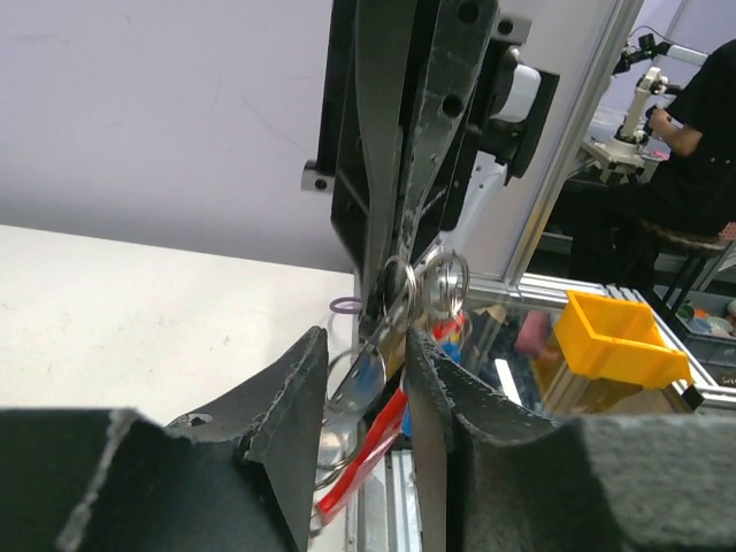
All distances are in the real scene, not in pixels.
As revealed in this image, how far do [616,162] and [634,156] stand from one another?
8.6 cm

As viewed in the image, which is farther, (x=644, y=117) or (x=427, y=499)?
(x=644, y=117)

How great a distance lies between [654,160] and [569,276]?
602mm

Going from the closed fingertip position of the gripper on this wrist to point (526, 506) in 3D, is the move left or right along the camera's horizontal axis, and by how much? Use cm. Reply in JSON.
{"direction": "right", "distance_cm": 1.6}

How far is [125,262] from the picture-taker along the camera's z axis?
0.69 metres

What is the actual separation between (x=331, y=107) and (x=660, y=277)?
2.37 meters

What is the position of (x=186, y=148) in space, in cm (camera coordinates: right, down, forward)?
(-28.7, -20.8, 70.8)

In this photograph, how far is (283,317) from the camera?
0.65m

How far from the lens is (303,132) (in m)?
0.69

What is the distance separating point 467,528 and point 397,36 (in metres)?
0.16

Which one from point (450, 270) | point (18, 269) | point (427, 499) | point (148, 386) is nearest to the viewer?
point (427, 499)

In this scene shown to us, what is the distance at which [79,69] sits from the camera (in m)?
0.64

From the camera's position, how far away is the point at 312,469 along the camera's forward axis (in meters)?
0.11

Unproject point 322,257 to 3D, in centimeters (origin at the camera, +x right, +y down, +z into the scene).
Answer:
(-8.3, -4.2, 81.9)

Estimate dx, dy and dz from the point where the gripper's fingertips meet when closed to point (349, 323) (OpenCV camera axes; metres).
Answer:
(-0.029, 0.046, 0.520)

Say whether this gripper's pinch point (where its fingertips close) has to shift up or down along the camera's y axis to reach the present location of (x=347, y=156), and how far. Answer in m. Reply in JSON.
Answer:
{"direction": "up", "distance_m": 0.070}

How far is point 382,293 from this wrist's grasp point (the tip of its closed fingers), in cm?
1.5

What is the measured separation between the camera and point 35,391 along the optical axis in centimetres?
48.1

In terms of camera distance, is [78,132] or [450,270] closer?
[450,270]

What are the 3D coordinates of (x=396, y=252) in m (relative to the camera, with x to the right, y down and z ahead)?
(0.009, -0.010, 0.154)

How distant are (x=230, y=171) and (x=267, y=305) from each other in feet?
0.76

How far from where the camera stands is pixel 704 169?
4.920 ft

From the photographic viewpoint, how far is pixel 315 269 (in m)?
0.83

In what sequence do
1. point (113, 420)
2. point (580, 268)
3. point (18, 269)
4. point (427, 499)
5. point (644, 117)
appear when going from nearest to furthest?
point (113, 420) < point (427, 499) < point (18, 269) < point (644, 117) < point (580, 268)

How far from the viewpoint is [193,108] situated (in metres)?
0.67

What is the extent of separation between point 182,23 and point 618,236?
191.0 cm

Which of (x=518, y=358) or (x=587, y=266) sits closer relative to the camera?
(x=518, y=358)
